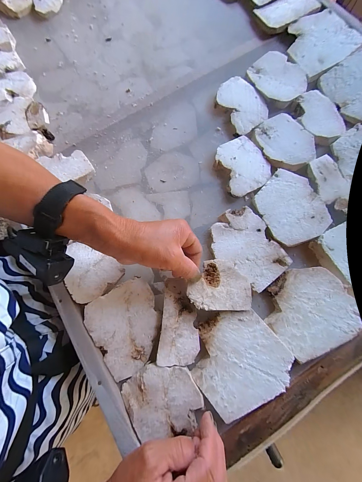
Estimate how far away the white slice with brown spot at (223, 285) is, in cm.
26.6
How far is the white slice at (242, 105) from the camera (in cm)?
35.2
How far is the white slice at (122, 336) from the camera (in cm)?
26.2
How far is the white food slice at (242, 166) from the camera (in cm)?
32.9
